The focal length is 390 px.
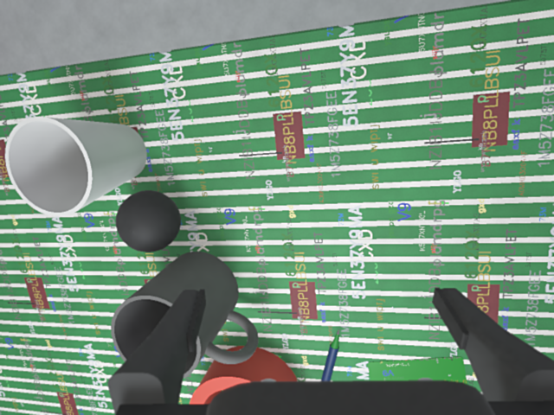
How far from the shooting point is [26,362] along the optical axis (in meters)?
0.486

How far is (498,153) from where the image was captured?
30.0 cm

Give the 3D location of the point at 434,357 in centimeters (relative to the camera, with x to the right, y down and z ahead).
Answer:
(14.4, 13.8, 35.8)

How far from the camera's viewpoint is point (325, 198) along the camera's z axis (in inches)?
13.42

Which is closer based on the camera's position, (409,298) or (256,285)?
(409,298)

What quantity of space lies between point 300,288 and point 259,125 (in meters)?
0.156

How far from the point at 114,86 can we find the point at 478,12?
0.306 meters

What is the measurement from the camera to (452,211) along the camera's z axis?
0.319 meters

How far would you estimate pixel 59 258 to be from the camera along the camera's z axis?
0.429m

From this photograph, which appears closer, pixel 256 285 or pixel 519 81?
pixel 519 81

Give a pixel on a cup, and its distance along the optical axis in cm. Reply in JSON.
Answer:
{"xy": [62, 163], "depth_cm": 34.0}

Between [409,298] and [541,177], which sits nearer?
[541,177]

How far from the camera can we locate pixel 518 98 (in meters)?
0.287

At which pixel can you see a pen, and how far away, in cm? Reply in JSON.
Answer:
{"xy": [331, 358], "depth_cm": 37.2}

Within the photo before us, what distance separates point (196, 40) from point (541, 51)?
95.7 cm

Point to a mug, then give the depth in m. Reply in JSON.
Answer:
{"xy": [166, 290], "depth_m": 0.308}

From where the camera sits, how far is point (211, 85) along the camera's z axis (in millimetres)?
337

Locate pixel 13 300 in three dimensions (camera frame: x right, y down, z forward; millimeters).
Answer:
(-313, 111, 462)

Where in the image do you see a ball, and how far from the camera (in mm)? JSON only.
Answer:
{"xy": [148, 220], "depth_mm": 329}

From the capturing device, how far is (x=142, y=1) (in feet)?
3.524

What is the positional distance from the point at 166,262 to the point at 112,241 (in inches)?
2.46
